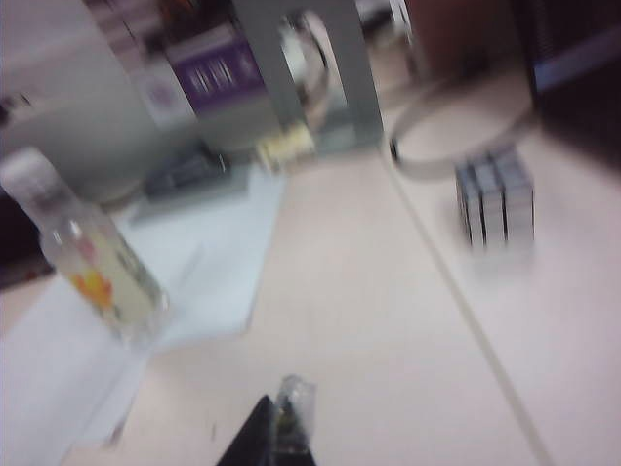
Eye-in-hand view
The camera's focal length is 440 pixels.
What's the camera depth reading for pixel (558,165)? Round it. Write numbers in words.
Forty-eight centimetres
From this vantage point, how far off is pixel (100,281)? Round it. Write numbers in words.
Forty-one centimetres
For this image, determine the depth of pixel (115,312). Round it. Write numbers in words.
Forty-four centimetres
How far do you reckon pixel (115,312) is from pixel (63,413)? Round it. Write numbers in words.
Eleven centimetres
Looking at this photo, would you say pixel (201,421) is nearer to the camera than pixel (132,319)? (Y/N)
Y
